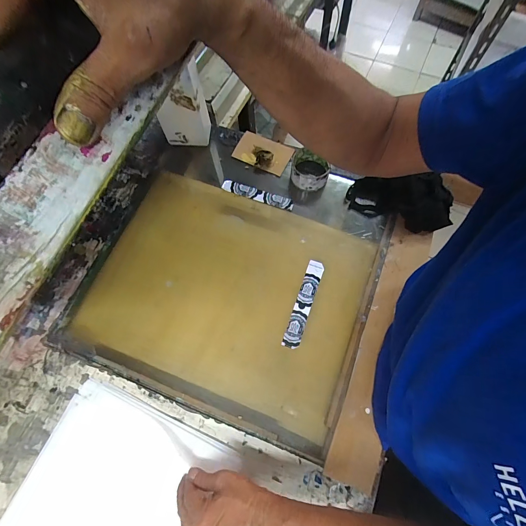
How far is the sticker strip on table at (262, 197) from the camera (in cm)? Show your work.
Opposite edges: (222, 184), (293, 205)
True size ≈ 15.9 cm
Size in the image = √((293 - 222)² + (205 - 184)²) = 74 px
Focal length ≈ 290 px
Distance = focal length × true size / size in the image = 290 × 15.9 / 74 = 62.3 cm
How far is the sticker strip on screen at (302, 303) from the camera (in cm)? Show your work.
Opposite edges: (317, 261), (288, 348)
True size ≈ 17.4 cm
Size in the image = √((317 - 288)² + (348 - 261)²) = 92 px
Distance = focal length × true size / size in the image = 290 × 17.4 / 92 = 54.8 cm
